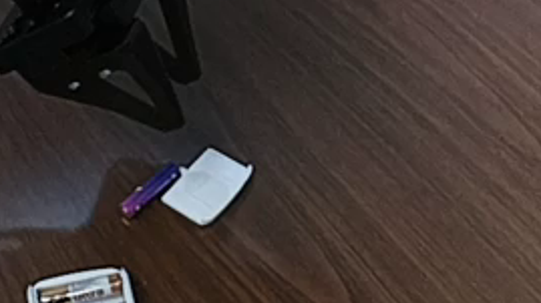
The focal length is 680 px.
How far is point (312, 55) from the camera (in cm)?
48.6
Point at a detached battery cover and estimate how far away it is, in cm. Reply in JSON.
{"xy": [208, 189], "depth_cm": 39.9}
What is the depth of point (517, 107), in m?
0.450
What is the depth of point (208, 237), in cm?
37.9
